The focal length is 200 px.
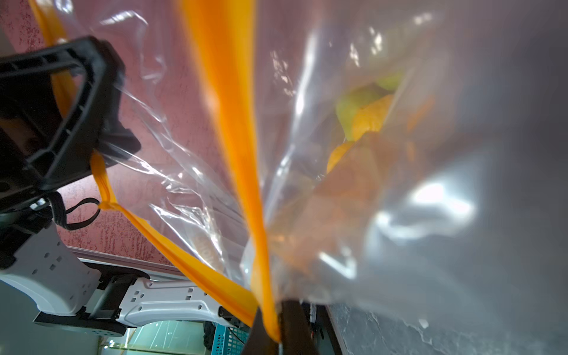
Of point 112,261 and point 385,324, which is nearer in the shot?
point 385,324

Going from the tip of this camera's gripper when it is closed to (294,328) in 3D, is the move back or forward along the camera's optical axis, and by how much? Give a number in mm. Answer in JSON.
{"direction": "back", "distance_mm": 31}

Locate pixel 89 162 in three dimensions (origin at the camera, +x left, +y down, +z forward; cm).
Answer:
(12.1, -0.7, 12.6)

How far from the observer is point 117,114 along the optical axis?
4.68 inches

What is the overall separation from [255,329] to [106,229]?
0.755 meters

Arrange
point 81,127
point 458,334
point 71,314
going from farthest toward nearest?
point 71,314
point 458,334
point 81,127

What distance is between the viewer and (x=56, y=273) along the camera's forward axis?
260mm

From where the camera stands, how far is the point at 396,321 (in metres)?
0.202

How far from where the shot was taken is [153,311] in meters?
0.323

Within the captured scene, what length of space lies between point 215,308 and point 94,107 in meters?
0.301

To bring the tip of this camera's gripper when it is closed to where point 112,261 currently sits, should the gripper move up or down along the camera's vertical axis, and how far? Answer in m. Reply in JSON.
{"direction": "down", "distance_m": 0.203}

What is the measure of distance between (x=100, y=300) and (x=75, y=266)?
3.38 inches

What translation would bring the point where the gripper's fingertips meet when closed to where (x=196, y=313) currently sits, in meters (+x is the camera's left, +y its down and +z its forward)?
(0.131, 0.152, 0.215)

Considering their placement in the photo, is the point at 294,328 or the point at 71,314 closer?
the point at 294,328

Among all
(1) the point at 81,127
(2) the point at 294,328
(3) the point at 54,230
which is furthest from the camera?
(3) the point at 54,230

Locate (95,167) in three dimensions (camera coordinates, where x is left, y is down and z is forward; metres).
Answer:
(0.121, -0.004, 0.130)

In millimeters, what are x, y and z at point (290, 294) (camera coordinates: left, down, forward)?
(-4, 45, 80)

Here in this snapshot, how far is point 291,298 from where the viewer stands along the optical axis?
77 millimetres

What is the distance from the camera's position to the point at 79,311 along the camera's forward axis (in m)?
0.316

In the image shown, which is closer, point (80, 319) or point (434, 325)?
point (434, 325)

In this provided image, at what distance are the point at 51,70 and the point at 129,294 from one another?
0.377 m

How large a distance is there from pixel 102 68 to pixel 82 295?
0.383 m

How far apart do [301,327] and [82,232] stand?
0.809 meters

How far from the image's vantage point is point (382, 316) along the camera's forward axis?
0.220m

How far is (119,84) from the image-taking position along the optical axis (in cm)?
10.8

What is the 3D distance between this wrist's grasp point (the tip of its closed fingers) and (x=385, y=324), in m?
0.191

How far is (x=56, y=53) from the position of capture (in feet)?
0.322
